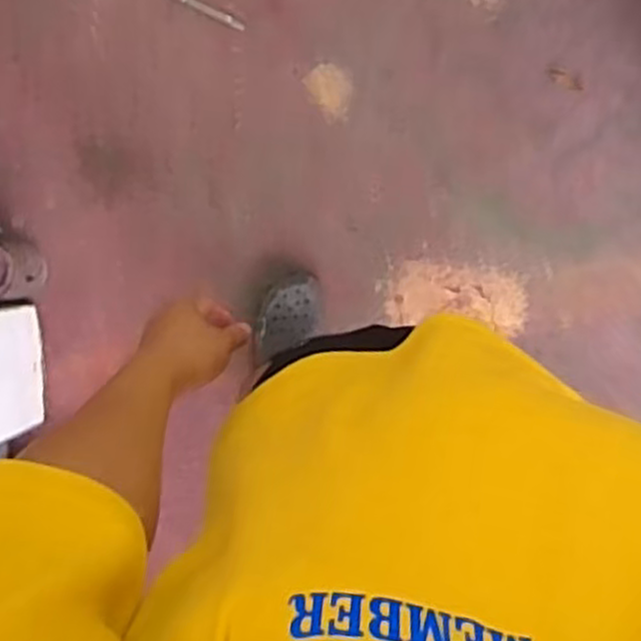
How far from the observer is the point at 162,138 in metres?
1.422

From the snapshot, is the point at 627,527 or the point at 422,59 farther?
the point at 422,59

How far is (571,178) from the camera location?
1.362m

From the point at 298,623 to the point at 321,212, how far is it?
3.966 feet

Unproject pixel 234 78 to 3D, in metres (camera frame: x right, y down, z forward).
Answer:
(-0.155, -0.438, 1.392)

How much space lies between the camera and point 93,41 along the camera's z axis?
1419 millimetres

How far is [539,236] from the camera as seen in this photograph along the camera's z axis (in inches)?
54.30

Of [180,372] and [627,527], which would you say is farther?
[180,372]

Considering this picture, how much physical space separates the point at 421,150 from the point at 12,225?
30.34 inches

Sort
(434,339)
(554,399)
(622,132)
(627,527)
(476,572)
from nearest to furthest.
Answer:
1. (476,572)
2. (627,527)
3. (554,399)
4. (434,339)
5. (622,132)

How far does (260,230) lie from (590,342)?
2.081 feet

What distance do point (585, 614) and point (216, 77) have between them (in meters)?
1.281

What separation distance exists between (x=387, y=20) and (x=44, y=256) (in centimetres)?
76.9

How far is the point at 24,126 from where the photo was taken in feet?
4.730

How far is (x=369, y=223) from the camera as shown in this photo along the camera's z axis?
139.7 cm

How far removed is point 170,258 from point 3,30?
20.57 inches

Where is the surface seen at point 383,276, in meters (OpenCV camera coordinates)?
(0.116, -0.082, 1.403)

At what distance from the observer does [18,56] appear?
144.8cm

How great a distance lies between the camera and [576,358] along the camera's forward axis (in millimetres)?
1382

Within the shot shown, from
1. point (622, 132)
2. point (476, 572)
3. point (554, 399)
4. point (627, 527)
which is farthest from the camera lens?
point (622, 132)

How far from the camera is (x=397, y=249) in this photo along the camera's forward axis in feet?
4.587

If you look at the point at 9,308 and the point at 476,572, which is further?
the point at 9,308

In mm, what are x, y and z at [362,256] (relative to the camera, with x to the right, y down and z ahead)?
(77, -118, 1402)
